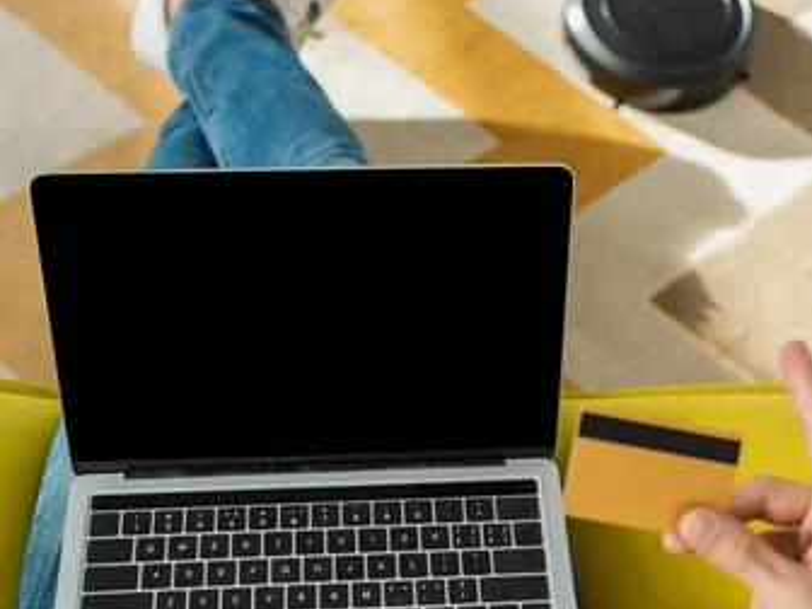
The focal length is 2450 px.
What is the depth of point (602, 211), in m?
2.167
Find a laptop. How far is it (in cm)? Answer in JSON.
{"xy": [312, 472], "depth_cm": 148.9}
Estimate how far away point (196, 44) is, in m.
1.969
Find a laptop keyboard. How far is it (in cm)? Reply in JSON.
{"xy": [315, 566], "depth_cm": 145.8}
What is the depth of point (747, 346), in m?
2.096
